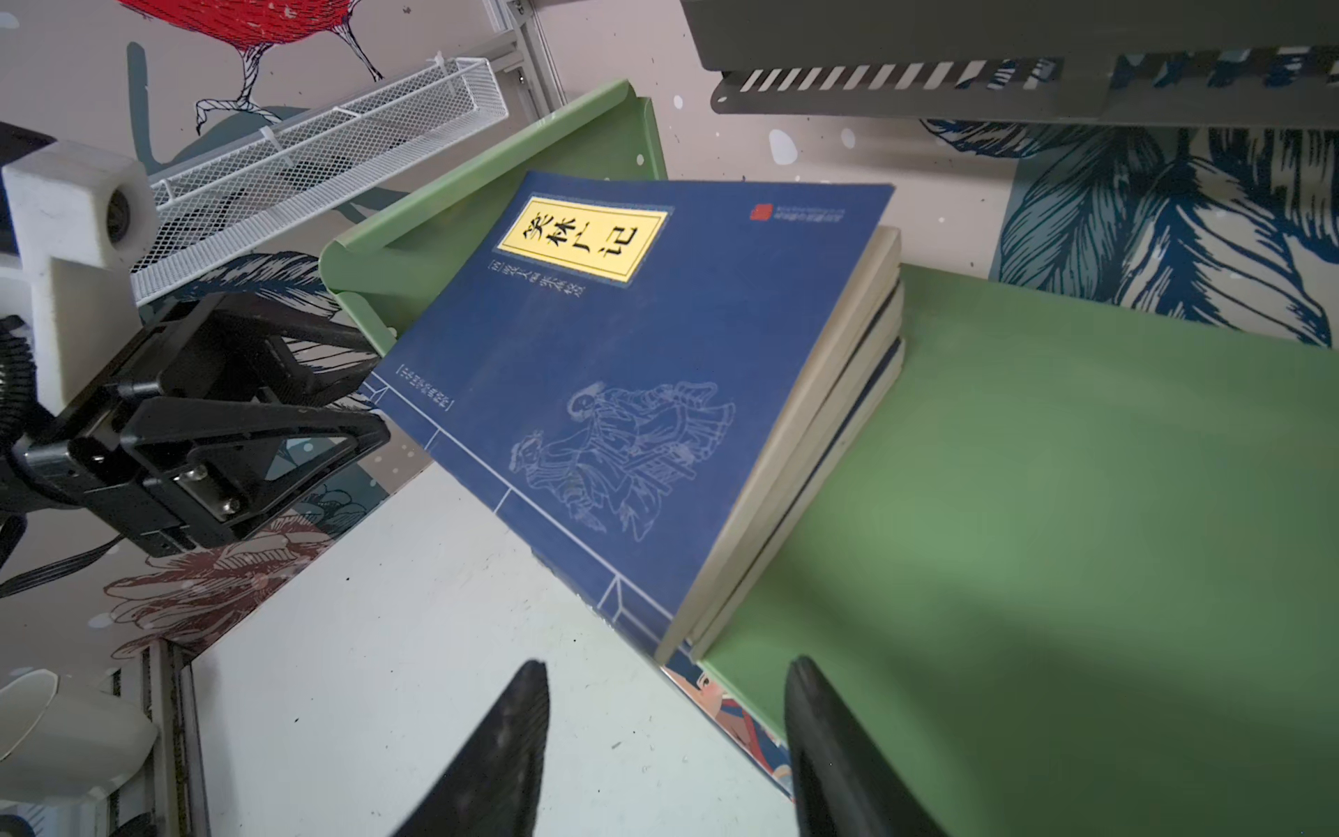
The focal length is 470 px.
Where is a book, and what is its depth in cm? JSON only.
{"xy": [644, 373], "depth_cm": 14.8}
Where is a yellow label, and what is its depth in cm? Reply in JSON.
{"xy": [579, 236], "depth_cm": 19.7}
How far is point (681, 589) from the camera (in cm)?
11.5
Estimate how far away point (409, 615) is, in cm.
49.9
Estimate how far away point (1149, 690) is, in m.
0.110
